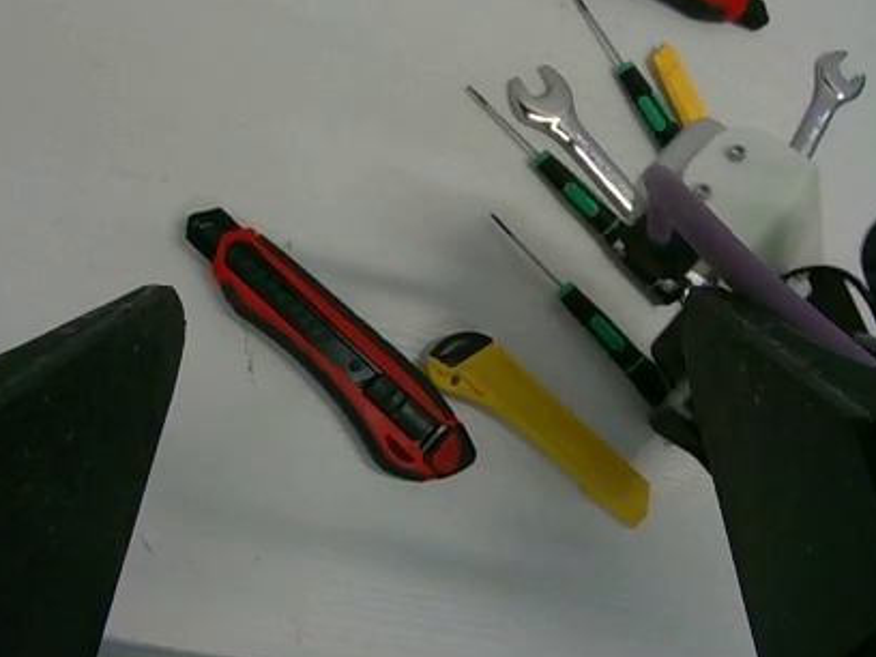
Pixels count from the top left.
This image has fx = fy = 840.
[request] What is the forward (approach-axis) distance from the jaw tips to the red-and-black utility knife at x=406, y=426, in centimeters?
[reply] Something like 7.1 centimeters.
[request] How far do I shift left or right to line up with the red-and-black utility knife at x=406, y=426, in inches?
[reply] Something like 0.7 inches to the left.
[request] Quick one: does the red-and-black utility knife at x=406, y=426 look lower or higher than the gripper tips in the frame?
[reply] In the frame, the red-and-black utility knife at x=406, y=426 appears lower than the gripper tips.
